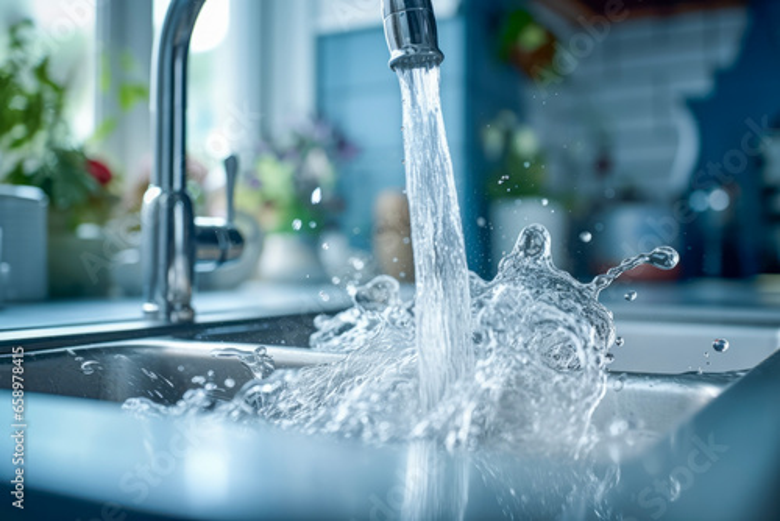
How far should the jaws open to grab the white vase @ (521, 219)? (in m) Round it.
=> 0.12 m
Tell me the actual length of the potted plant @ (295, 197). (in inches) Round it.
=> 11 in
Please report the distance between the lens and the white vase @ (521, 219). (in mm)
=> 1943 mm
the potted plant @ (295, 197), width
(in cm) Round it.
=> 17 cm
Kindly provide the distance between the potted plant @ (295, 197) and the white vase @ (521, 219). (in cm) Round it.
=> 37 cm
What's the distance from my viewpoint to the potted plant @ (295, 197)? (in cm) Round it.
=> 201 cm
